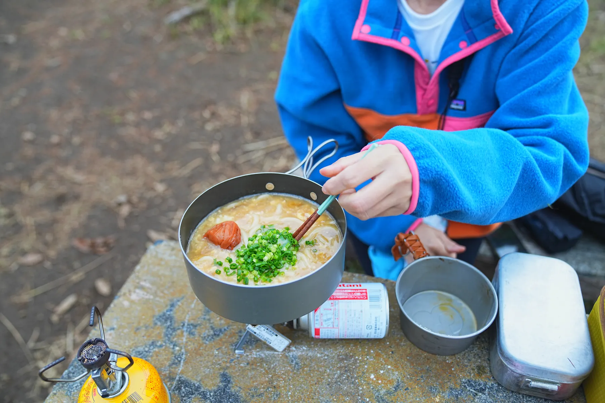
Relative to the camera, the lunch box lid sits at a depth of 25.4 inches.
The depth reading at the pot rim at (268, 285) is 21.0 inches.
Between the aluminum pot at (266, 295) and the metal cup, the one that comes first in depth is the aluminum pot.
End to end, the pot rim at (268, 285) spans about 6.1 inches.
